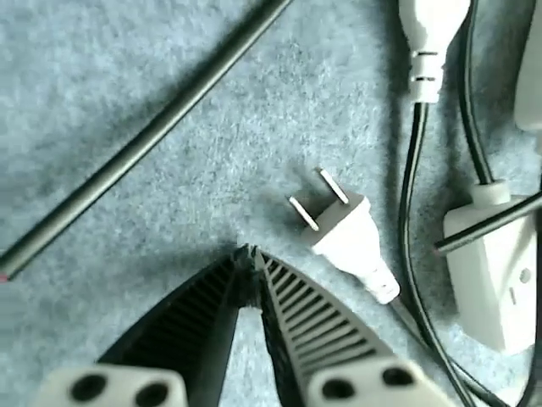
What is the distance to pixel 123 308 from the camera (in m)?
0.115

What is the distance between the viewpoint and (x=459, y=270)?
5.30 inches

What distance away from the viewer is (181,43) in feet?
0.347

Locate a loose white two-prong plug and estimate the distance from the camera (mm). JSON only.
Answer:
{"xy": [343, 233], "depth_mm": 114}

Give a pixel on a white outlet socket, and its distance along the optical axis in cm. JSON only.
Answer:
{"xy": [487, 271], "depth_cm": 12.3}

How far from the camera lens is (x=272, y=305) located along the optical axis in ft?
0.322

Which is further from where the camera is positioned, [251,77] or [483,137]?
[483,137]

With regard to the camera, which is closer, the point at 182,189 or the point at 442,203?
the point at 182,189

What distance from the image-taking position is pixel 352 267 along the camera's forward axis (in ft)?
0.396

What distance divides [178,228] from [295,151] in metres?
0.043

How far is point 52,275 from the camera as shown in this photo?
0.355 feet

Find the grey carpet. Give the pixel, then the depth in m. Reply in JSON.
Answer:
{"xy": [128, 69], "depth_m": 0.103}

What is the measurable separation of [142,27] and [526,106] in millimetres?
122

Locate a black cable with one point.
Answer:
(153, 136)

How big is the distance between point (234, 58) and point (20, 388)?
11.3 cm

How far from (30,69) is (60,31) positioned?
0.012m

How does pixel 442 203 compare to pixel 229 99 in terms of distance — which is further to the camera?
pixel 442 203

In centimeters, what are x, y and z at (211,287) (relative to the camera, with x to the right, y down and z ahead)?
(-1.6, 2.3, 10.5)

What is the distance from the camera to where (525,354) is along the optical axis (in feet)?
0.527

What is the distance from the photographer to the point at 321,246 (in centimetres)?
11.4

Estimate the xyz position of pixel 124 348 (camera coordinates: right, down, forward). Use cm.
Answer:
(-3.2, 3.2, 8.4)
